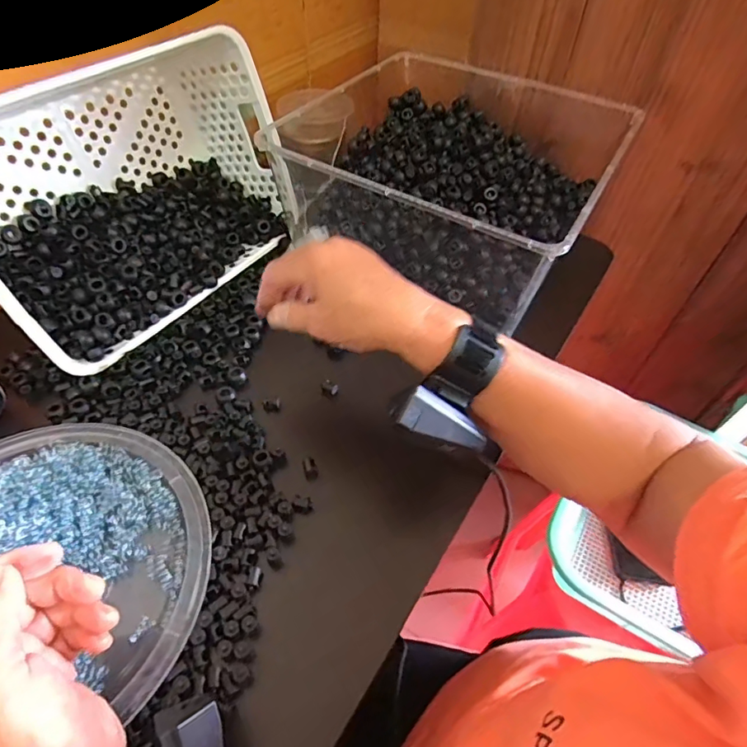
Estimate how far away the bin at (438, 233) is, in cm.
54.7
